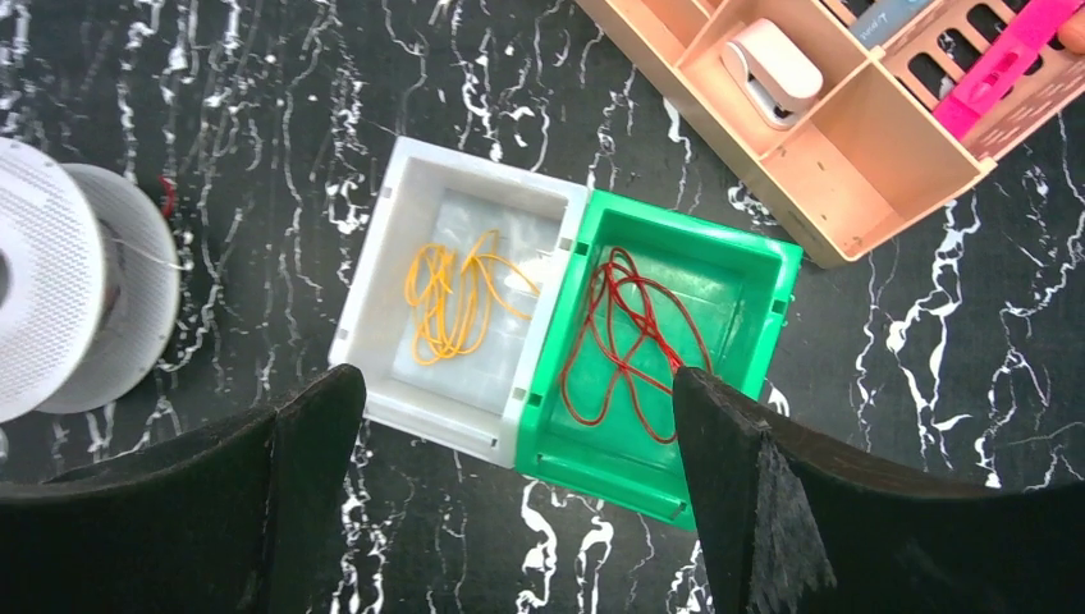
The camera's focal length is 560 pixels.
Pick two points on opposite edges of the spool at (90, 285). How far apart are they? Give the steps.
Physical span ≈ 19.3 cm
Edge pixels: (90, 166), (90, 408)
Apparent span = 408 - 166 = 242 px
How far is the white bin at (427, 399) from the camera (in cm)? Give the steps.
Physical span ≈ 18.0 cm
Edge pixels: (414, 433), (489, 161)
Apparent span = √((489 - 414)² + (433 - 161)²) = 282 px
Depth = focal length × physical span / apparent span = 560 × 18.0 / 282 = 35.7 cm
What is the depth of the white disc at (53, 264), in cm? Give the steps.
Physical span ≈ 15.6 cm
Edge pixels: (53, 160), (53, 393)
Apparent span = 393 - 160 = 233 px
Depth = focal length × physical span / apparent span = 560 × 15.6 / 233 = 37.5 cm
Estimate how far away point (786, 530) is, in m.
0.081
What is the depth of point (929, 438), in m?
0.360
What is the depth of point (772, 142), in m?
0.352
